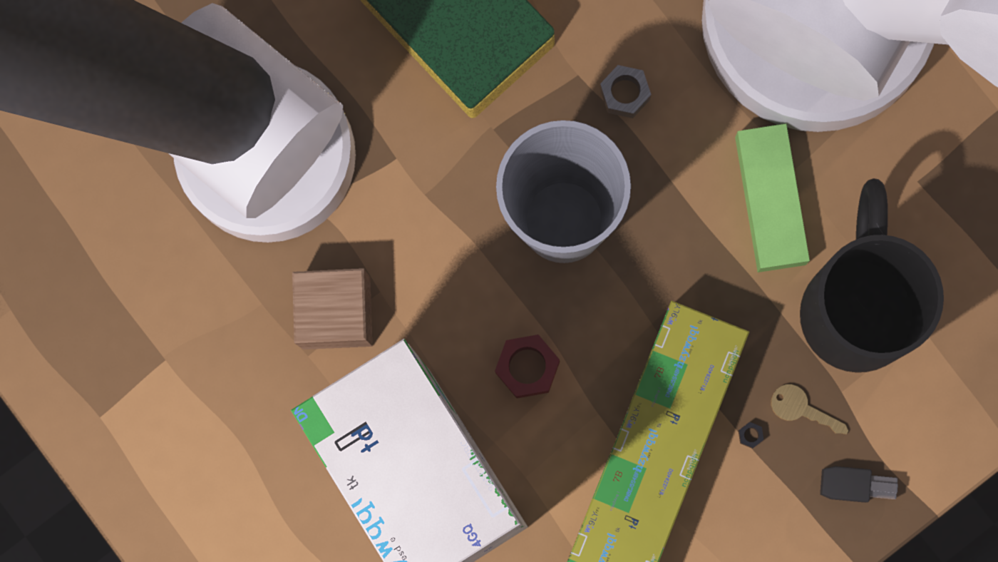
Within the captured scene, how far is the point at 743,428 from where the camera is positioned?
3.719 feet

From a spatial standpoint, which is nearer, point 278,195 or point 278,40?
point 278,195

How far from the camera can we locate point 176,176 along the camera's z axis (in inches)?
46.08

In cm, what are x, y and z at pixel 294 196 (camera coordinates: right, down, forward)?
(-11.4, -4.7, 113.1)

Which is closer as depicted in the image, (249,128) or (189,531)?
(249,128)

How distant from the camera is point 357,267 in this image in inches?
45.66

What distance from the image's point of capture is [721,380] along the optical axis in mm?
1106

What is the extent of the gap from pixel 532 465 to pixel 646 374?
0.289 feet

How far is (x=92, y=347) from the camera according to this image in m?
1.159

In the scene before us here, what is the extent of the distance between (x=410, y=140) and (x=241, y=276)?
125mm

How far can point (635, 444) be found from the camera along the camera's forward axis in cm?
110.4

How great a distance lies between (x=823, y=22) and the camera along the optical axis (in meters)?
0.992

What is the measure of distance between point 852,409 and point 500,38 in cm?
28.9

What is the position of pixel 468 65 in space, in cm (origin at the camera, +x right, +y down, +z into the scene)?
(-1.7, -12.2, 114.0)

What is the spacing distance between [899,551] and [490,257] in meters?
0.833

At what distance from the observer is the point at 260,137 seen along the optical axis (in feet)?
3.298

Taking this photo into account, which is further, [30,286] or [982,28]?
[30,286]
